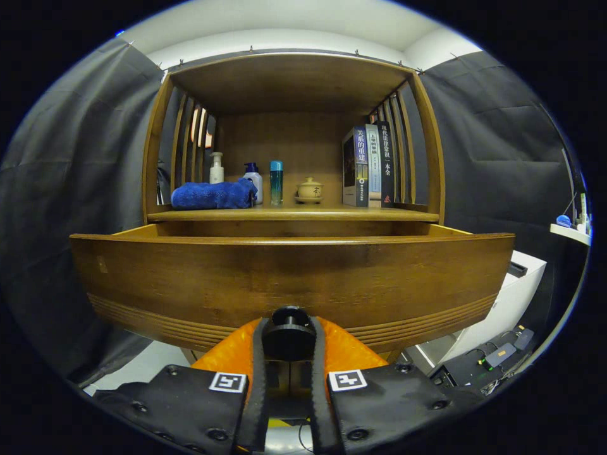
<question>How far would I have to move to get from the folded blue towel near (214, 194) to the spot near (294, 215) in a straight line? Use centimeters.</question>
<answer>approximately 18.9 centimetres</answer>
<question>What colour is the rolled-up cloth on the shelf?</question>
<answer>Bright blue</answer>
<question>Give the depth of the small lidded pot near (310, 189) relative to the camera. Use centimeters.</question>
<answer>approximately 58.6 centimetres</answer>
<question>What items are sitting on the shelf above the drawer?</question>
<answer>A rolled towel, bottles, a lidded pot and books</answer>
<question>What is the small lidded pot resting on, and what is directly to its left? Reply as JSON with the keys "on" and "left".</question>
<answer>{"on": "wooden shelf", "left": "teal bottle"}</answer>
